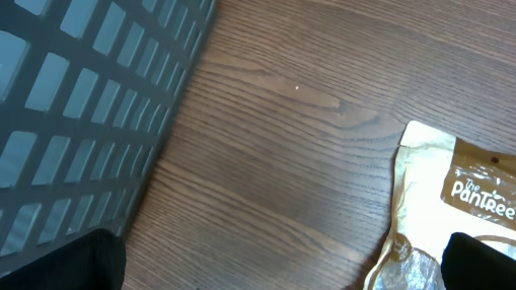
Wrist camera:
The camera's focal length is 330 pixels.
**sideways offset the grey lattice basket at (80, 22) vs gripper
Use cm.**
8.9 cm left

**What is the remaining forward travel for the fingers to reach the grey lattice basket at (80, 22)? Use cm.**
8.6 cm

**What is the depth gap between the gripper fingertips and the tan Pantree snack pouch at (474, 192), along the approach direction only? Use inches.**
6.1 in

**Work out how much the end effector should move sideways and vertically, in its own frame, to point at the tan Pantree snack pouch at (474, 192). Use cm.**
16.6 cm right, 9.2 cm down

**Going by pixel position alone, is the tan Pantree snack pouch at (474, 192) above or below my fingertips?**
above

